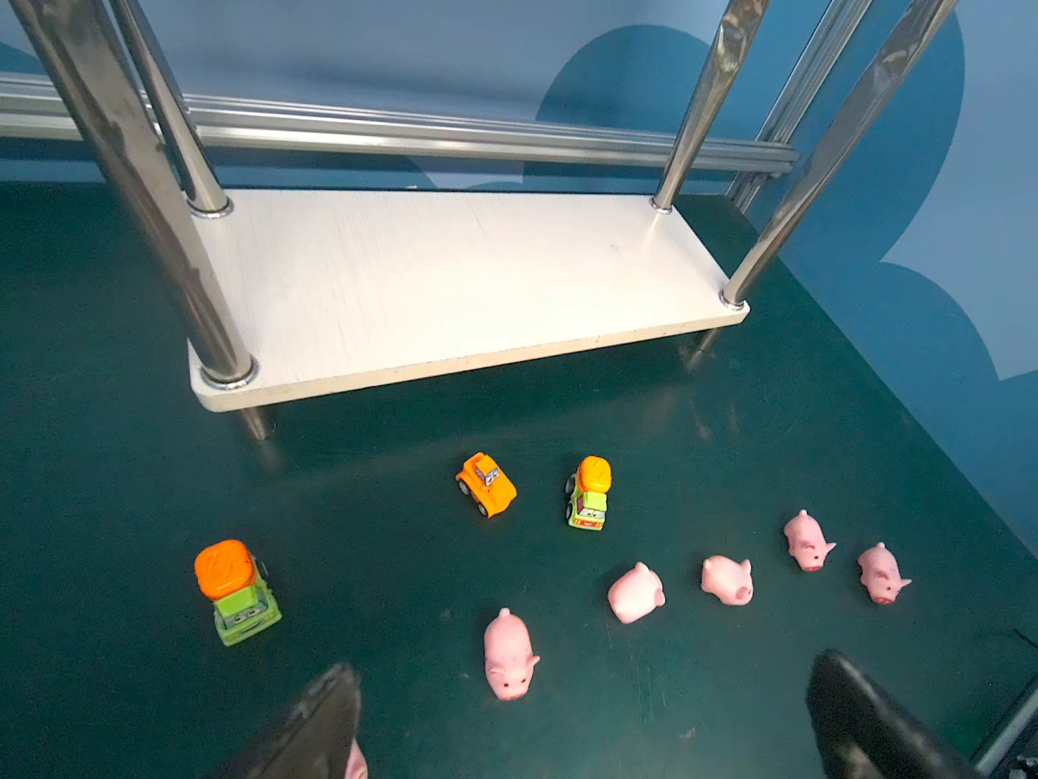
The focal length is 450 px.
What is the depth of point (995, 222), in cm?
53.9
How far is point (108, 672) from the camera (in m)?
0.24
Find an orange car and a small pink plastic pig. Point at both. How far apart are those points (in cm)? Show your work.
Orange car: at (484, 484), depth ≈ 34.3 cm
Small pink plastic pig: at (506, 640), depth ≈ 29.1 cm
Gap in the image plane ≈ 8.9 cm
Depth gap = 34.3 - 29.1 = 5.2 cm
Distance = sqrt(gap in the image plane^2 + depth gap^2) = sqrt(8.9^2 + 5.2^2) = 10.3 cm
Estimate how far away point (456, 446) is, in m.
0.38
